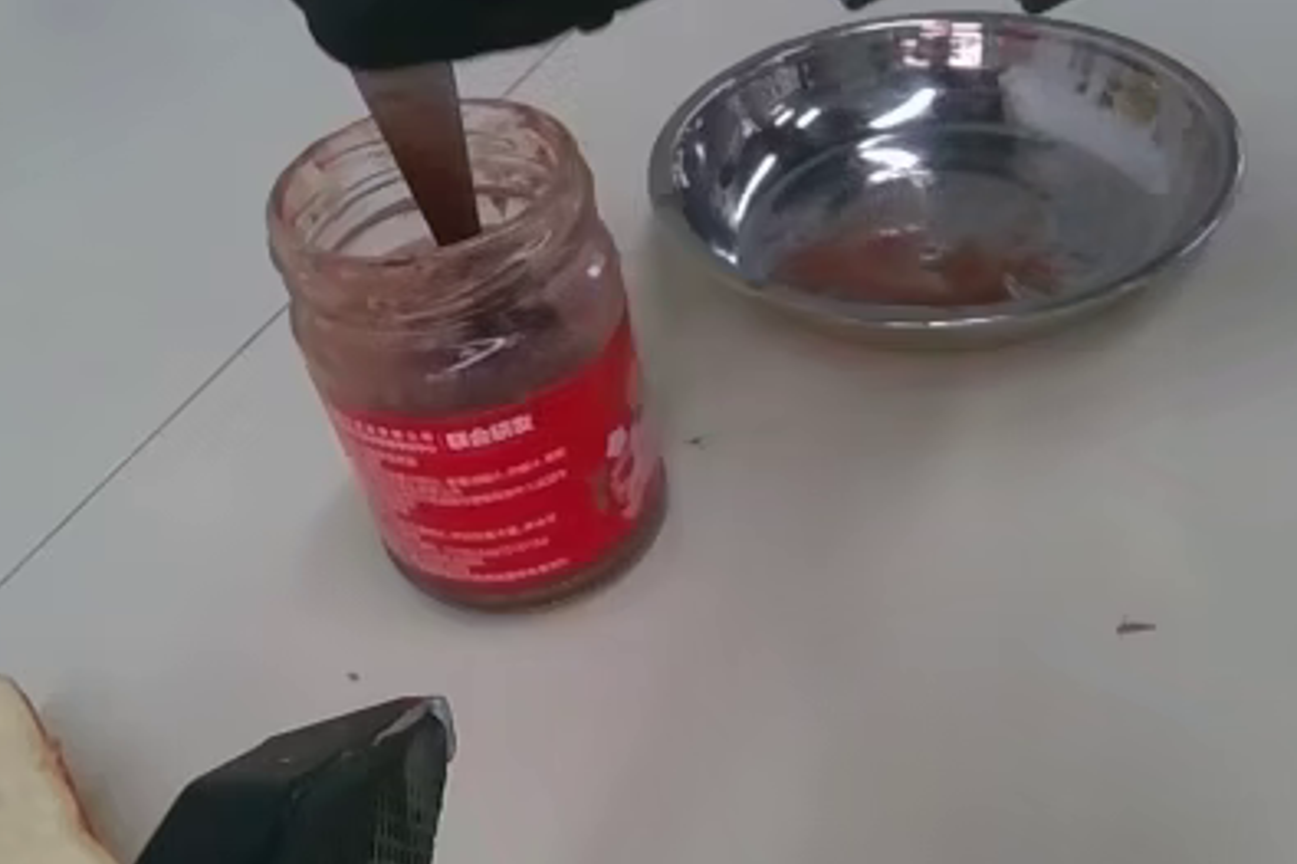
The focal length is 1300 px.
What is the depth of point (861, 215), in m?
0.324
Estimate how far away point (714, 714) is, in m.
0.228
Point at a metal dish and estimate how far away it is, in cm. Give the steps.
Pixel: (967, 172)
Opposite edges: (651, 175), (1239, 175)
Size in the image = 1239 - 651 = 588 px
Physical size: about 13.5 cm
Distance = focal length * physical size / size in the image = 1300 * 13.5 / 588 = 29.8 cm
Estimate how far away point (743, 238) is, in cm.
31.5
